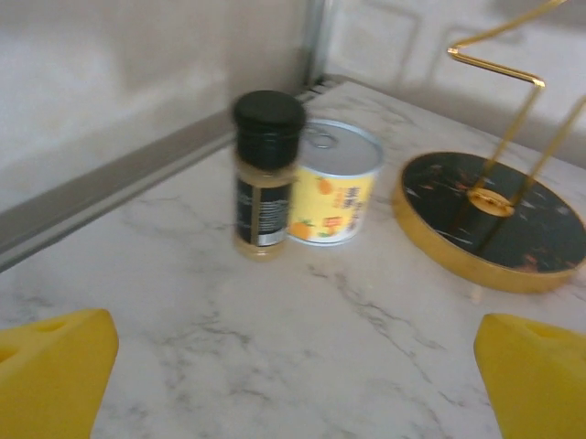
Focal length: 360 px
### Do you see a black-capped spice jar anywhere? Answer in JSON.
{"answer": true}

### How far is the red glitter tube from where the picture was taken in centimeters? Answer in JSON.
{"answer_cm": null}

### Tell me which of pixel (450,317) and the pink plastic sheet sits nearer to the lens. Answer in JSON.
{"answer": null}

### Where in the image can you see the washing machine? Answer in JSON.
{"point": null}

